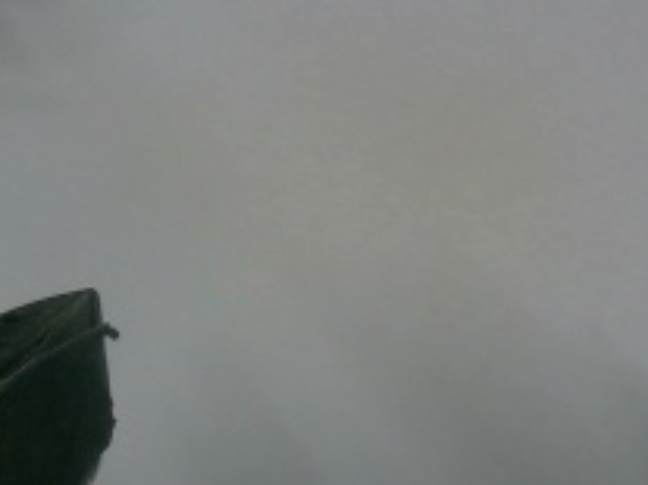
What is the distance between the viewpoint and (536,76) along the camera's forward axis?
0.248 m

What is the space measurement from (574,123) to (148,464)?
0.172 meters

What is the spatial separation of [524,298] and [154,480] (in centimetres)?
10.6

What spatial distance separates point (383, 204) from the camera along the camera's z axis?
0.211m

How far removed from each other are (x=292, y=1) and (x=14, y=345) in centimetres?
24.9

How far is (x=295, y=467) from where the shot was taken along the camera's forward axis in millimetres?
157

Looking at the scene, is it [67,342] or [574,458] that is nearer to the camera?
[67,342]

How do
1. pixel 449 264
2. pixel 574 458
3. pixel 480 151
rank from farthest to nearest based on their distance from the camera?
pixel 480 151, pixel 449 264, pixel 574 458

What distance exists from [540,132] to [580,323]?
0.078 m

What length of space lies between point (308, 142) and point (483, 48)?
84mm

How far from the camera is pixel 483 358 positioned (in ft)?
0.564

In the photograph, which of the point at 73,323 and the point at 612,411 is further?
the point at 612,411

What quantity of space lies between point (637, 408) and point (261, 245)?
0.112 m

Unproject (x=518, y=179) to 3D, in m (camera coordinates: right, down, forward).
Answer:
(0.062, -0.020, 0.214)

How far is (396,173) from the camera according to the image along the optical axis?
0.220 m

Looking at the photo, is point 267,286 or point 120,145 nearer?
point 267,286

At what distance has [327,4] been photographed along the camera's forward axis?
0.291 meters

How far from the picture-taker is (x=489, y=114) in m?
0.236

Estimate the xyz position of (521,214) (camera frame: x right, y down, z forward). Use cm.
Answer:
(6.0, -0.8, 20.4)

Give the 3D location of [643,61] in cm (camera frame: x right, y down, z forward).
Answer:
(12.0, -6.8, 25.0)

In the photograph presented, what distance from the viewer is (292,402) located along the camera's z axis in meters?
0.169

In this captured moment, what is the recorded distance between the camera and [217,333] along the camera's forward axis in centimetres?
18.4

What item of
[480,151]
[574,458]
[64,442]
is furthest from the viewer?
[480,151]
